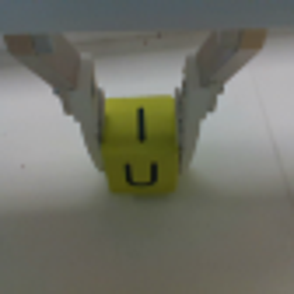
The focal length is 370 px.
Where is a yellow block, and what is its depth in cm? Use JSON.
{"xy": [141, 148], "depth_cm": 17.4}
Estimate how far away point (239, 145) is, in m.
0.207
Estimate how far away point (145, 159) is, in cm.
17.8
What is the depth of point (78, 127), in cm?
22.1
